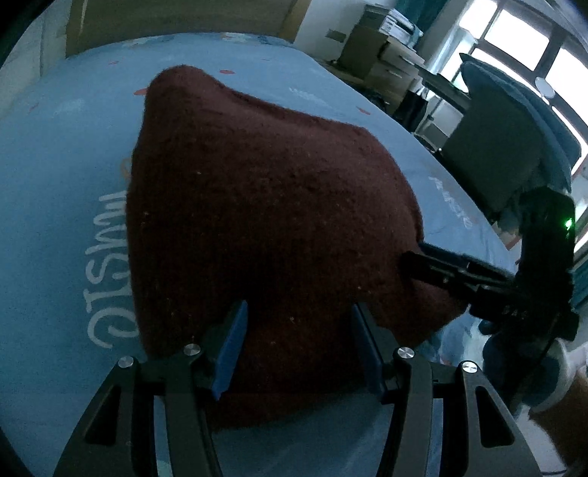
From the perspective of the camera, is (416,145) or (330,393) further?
(416,145)

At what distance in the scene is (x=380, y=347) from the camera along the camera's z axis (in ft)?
0.258

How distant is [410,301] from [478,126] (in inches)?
38.09

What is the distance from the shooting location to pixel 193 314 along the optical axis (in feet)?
0.328

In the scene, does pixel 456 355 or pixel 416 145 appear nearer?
pixel 456 355

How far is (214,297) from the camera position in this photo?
105 millimetres

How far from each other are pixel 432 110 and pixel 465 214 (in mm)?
1581

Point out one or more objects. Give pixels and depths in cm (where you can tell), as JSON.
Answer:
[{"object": "light blue bed sheet", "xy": [50, 179]}, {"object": "dark chair", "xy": [499, 153]}, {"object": "dark red knitted garment", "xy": [260, 199], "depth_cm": 11.4}, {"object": "window", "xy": [543, 46]}]

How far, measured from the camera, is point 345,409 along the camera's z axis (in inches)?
4.57

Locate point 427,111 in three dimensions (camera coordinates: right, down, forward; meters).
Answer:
(1.055, -1.027, 1.444)

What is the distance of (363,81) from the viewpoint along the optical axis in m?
1.323

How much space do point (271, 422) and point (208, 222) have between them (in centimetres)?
11.4

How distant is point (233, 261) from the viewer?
0.108 metres

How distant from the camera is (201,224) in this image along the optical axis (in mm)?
105

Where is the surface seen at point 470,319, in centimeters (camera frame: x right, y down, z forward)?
(21.3, 9.7, 21.1)

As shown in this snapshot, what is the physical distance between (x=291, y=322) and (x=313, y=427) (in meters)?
0.071

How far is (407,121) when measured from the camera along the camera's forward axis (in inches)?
56.42

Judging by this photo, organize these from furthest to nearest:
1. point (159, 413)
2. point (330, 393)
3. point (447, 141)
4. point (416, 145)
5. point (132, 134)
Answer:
1. point (447, 141)
2. point (416, 145)
3. point (132, 134)
4. point (330, 393)
5. point (159, 413)
